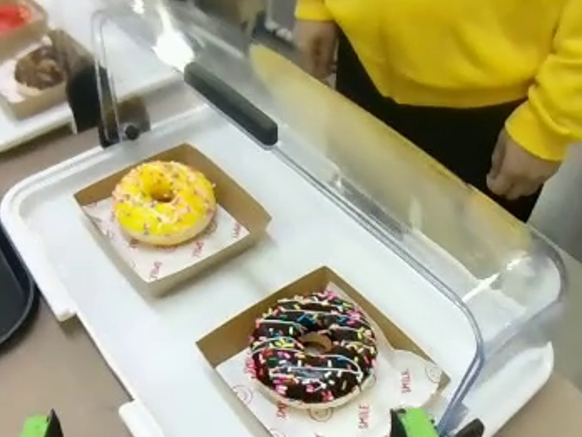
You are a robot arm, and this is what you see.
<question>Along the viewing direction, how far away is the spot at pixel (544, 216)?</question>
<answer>~68.8 inches</answer>
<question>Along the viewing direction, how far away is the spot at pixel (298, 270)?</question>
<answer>~20.7 inches</answer>
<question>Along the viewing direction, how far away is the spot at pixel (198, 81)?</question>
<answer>~15.2 inches</answer>
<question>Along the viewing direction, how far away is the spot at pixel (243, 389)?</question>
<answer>~17.5 inches</answer>
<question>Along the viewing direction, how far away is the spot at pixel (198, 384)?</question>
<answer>~17.8 inches</answer>
